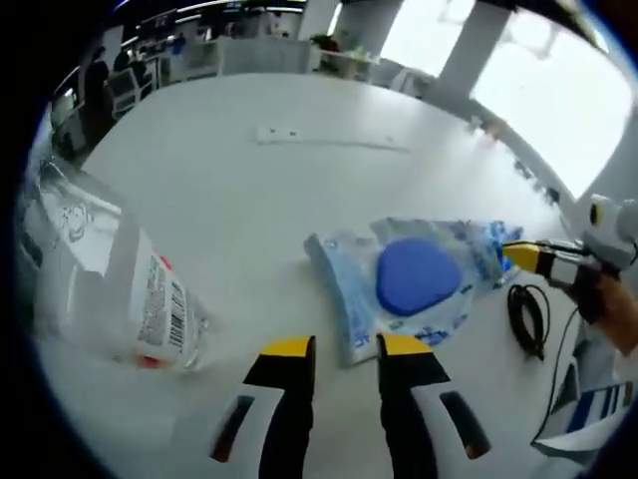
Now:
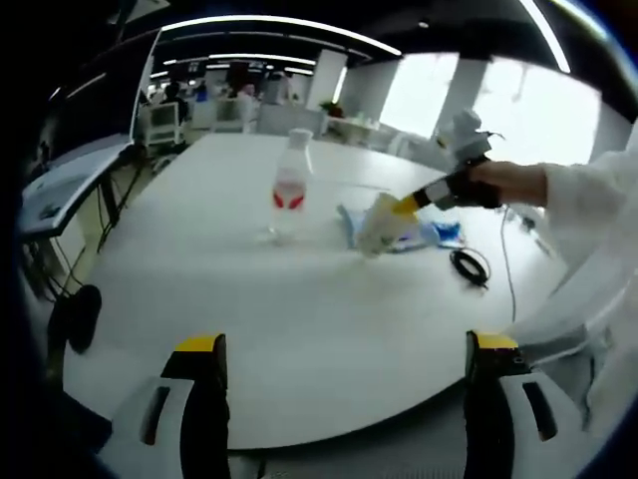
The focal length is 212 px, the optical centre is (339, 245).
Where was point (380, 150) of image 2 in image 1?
[381, 85]
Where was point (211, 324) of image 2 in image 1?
out of view
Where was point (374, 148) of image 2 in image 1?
[374, 83]
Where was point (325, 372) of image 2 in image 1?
out of view
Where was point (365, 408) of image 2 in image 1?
out of view
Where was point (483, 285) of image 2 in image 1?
[539, 353]
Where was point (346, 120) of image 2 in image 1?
[341, 53]
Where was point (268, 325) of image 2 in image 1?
out of view
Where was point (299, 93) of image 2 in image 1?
[289, 30]
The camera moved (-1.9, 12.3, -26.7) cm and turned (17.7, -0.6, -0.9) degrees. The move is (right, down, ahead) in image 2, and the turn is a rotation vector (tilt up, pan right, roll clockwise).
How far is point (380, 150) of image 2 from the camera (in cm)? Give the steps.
In image 1: (381, 85)
Lens distortion: too large to triangulate
Depth by eye ≈ 300.7 cm
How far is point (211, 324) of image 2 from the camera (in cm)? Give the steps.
In image 1: out of view, so can't triangulate
Depth by eye ≈ 19.8 cm
